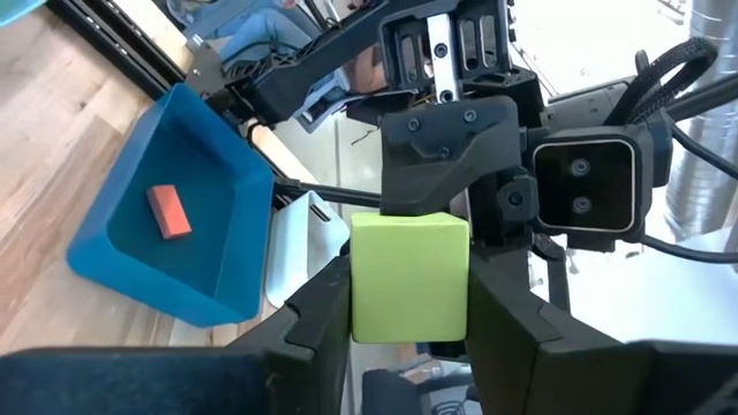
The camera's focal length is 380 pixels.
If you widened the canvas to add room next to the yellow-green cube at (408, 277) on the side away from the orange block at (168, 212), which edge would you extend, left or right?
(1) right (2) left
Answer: 1
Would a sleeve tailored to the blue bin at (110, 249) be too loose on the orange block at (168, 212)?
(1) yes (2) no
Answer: 1
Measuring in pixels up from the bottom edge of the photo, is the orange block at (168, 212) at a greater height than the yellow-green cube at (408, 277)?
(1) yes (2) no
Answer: 1
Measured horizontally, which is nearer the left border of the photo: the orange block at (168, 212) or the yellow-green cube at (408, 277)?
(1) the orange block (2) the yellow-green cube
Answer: 1
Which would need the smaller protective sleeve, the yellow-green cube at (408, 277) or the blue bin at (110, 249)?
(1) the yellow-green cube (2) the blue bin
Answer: 1
